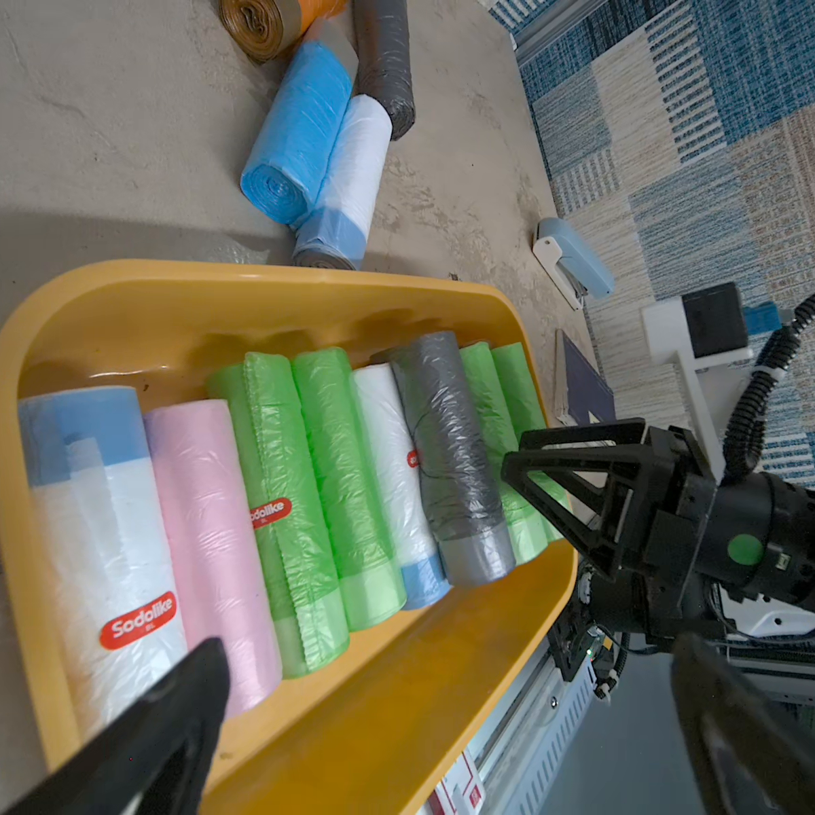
depth to the green roll at (259, 392) (m): 0.226
depth at the grey plastic roll at (458, 487) (m): 0.282
the white roll at (382, 403) forward separation from the gripper tips along the tool axis (m): 0.194
